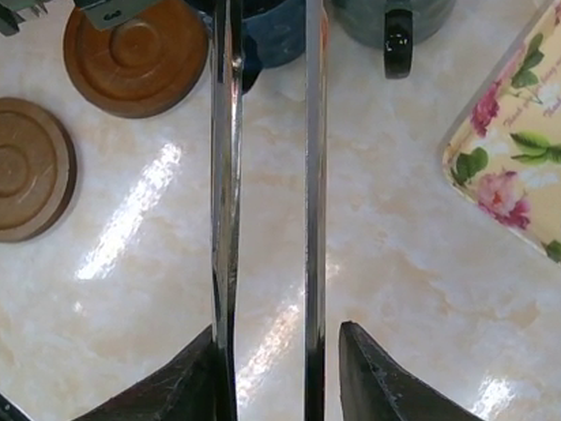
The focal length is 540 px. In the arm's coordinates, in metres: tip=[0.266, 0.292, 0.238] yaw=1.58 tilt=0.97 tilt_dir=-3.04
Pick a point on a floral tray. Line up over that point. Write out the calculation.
Floral tray: pixel (553, 149)
Where the gripper would land: (333, 321)
Offset right in the picture ≈ 0.146 m
Offset up in the picture ≈ 0.114 m
Picture right, in the arm's axes = (cos(yaw), sin(yaw)) = (cos(1.58), sin(1.58)) = (-0.009, 1.000)
Picture up, in the arm's axes = (-sin(yaw), cos(yaw)) = (-1.000, -0.009)
Move = offset right × picture right + offset up × picture up = 0.146 × (-0.009, 1.000) + 0.114 × (-1.000, -0.009) = (-0.115, 0.145) m
Target = tip + move = (0.266, 0.292) + (-0.115, 0.145) = (0.151, 0.437) m
Length of the move = √((-0.115)² + 0.145²) = 0.185 m
Lined up already (within 0.02 m)? 0.185 ≥ 0.02, so no
